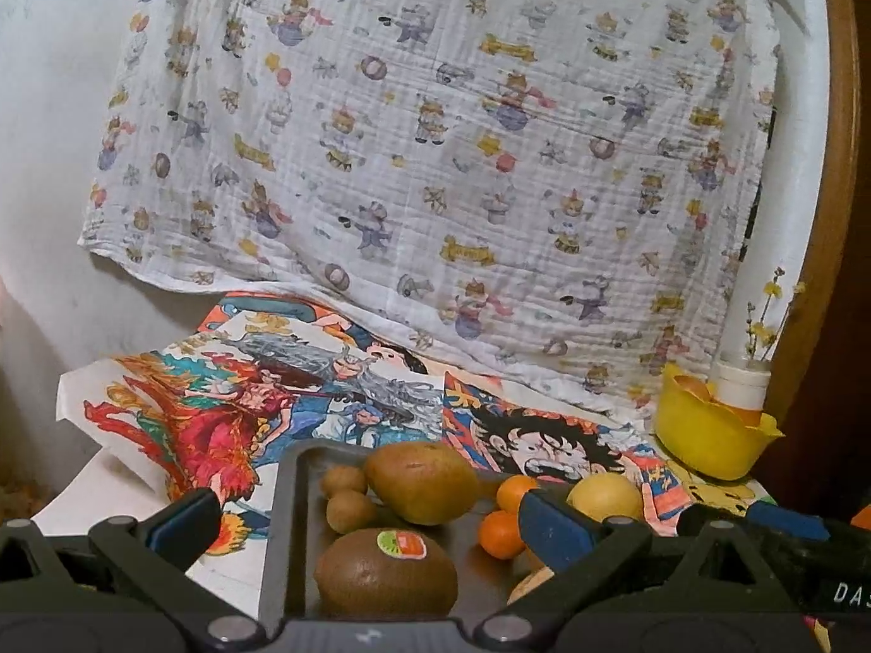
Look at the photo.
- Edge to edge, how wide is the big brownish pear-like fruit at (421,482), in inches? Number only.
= 2.6
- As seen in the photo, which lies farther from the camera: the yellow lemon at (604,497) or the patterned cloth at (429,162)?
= patterned cloth
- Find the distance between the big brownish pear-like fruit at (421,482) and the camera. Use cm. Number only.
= 27.7
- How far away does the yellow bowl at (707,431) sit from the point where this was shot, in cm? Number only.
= 49.4
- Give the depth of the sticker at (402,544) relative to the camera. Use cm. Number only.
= 19.1
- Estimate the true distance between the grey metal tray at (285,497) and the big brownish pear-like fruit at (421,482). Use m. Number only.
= 0.082
